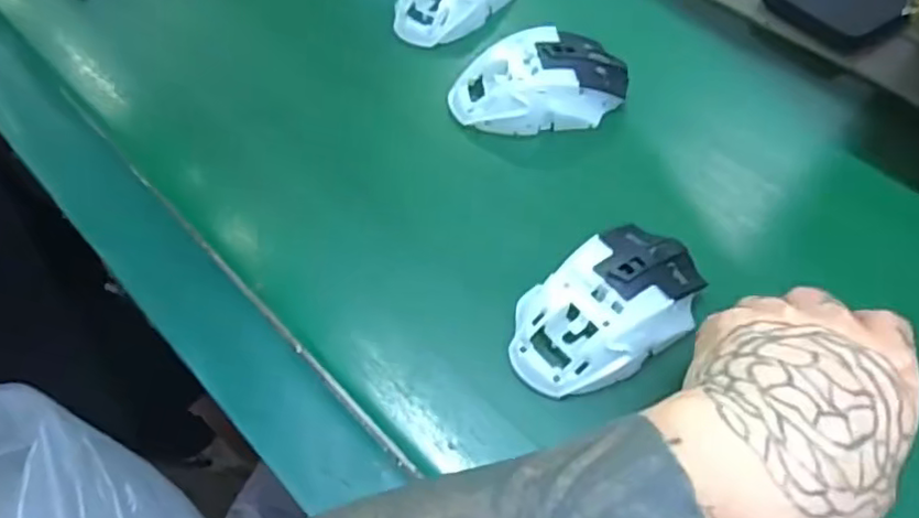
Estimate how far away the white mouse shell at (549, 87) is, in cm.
44.8
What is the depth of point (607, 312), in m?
0.34
